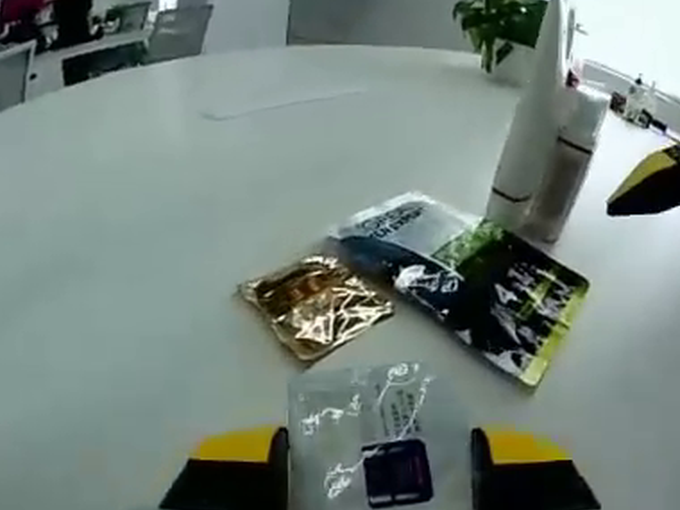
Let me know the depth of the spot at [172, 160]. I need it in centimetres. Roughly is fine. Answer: ~33 cm.
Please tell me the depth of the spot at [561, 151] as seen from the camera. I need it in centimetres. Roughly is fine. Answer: ~22 cm.
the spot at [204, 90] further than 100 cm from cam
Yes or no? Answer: No.
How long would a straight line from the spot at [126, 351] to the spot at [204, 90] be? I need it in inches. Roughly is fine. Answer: ~20 in.
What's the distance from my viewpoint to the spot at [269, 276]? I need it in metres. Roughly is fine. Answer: ~0.21 m.
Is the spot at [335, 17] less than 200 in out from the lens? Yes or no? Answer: Yes.
